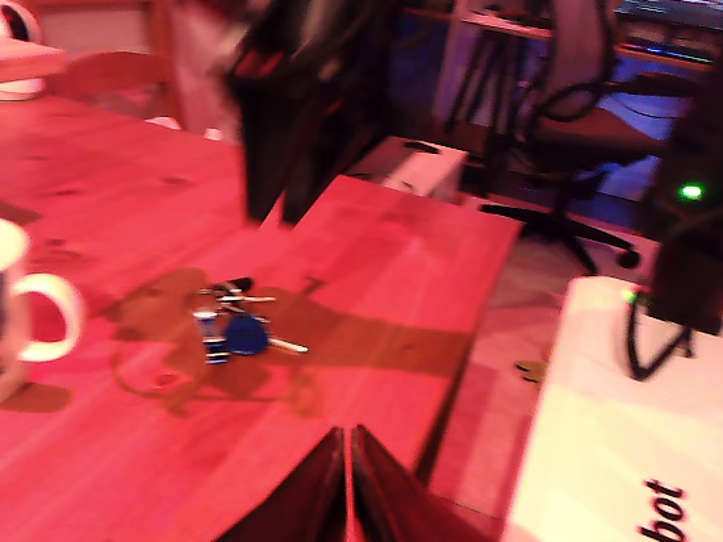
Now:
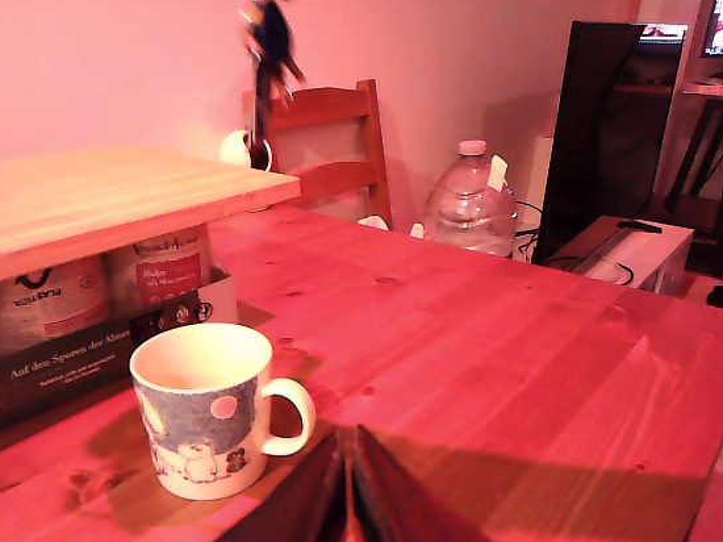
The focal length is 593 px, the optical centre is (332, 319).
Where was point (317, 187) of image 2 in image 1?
[96, 79]
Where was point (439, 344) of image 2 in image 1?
[230, 245]
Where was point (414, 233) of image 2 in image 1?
[208, 136]
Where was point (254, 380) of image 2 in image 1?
[2, 276]
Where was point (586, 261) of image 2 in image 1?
[375, 177]
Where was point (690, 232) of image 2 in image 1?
[463, 154]
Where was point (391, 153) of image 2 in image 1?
[182, 49]
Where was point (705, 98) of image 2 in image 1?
[481, 27]
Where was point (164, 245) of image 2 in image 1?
out of view
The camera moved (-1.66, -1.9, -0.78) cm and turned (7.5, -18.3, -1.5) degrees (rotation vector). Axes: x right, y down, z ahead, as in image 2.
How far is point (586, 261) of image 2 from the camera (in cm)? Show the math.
Same point in image 1: (375, 177)
Lens distortion: small
Corrected for the turn = (375, 177) rotated by (-7.5, 18.3, 1.5) degrees = (577, 254)
Disparity in x = 577 − 586 = -9 px, too small to triangulate
Estimated depth ≈ 166.3 cm
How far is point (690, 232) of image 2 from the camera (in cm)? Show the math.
Same point in image 1: (463, 154)
Lens distortion: small
Corrected for the turn = (463, 154) rotated by (-7.5, 18.3, 1.5) degrees = (681, 226)
Disparity in x = 681 − 690 = -9 px, too small to triangulate
Estimated depth ≈ 190.5 cm
